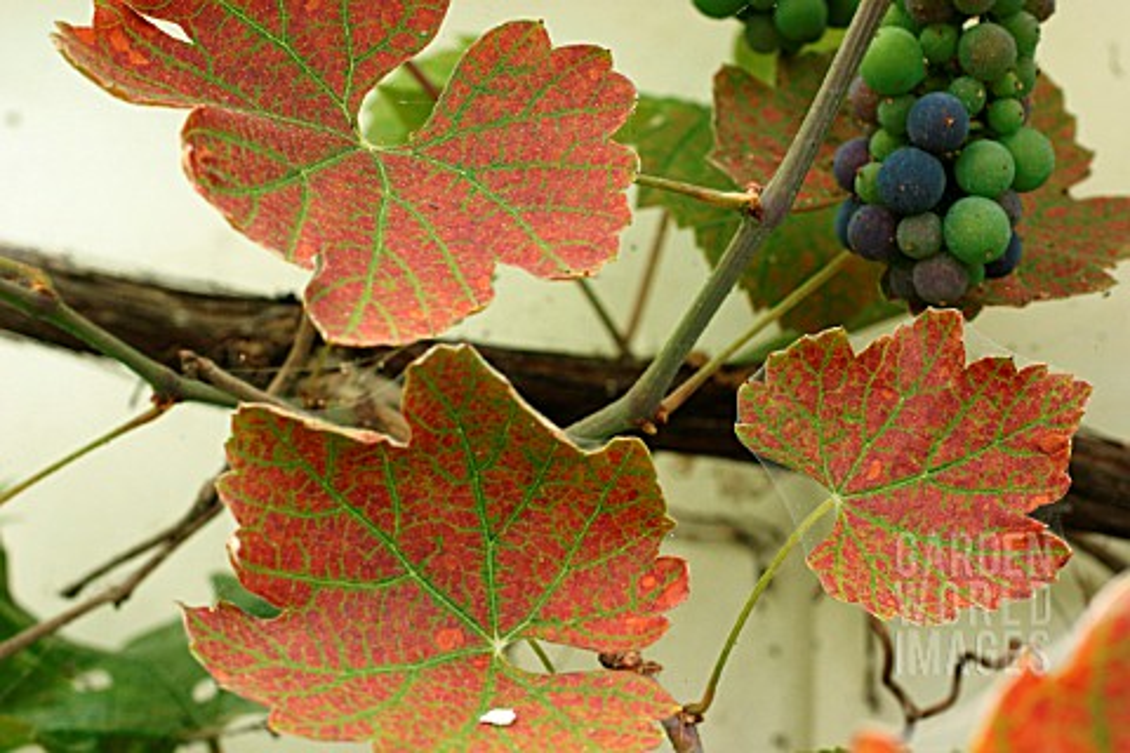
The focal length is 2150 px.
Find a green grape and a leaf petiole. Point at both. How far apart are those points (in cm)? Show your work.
Green grape: at (975, 229), depth ~ 41.0 cm
Leaf petiole: at (754, 601), depth ~ 38.6 cm
Offset in the image plane ~ 8.2 cm
Depth offset = 41.0 - 38.6 = 2.4 cm
Total distance = sqrt(offset in the image plane**2 + depth offset**2) = sqrt(8.2**2 + 2.4**2) = 8.5 cm
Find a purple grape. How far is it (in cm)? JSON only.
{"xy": [912, 182], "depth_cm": 41.3}
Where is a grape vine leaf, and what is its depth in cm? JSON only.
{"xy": [921, 462], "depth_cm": 38.7}
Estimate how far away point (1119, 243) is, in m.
0.476
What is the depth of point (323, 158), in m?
0.375
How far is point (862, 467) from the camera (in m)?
0.388
